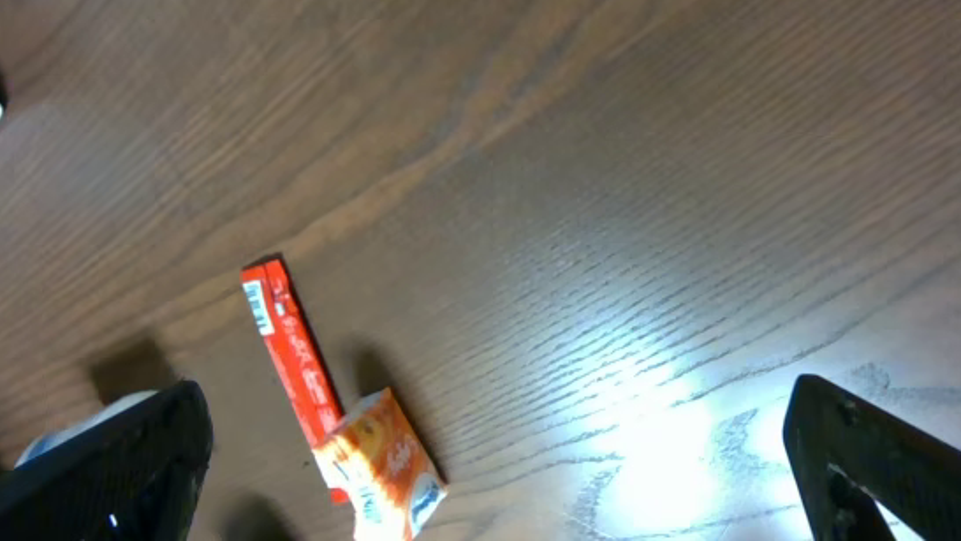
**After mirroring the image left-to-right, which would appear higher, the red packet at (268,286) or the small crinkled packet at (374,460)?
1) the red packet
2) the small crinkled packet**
1) the red packet

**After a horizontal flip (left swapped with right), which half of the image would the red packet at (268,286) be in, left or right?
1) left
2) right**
2) right

